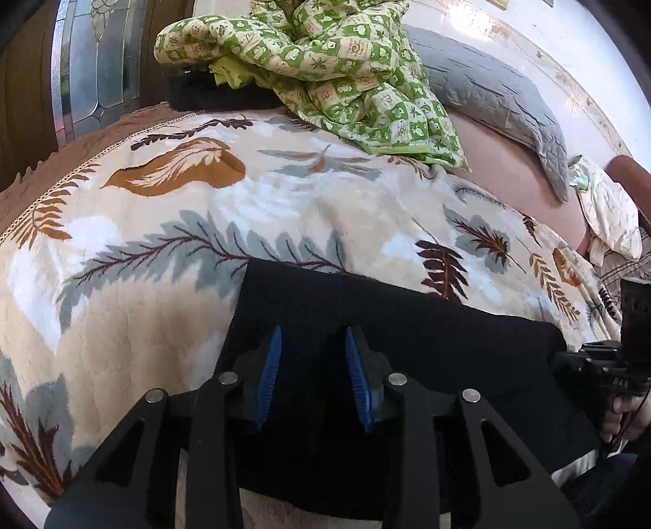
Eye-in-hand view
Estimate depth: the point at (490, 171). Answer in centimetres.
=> 47.7 centimetres.
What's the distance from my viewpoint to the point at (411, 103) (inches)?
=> Roughly 14.2 inches from the viewpoint.
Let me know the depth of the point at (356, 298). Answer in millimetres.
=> I'd estimate 139 millimetres.
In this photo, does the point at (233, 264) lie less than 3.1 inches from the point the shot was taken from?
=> No
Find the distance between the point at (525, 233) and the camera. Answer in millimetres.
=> Somewhere near 365 millimetres.
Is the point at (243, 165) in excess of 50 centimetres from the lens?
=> No
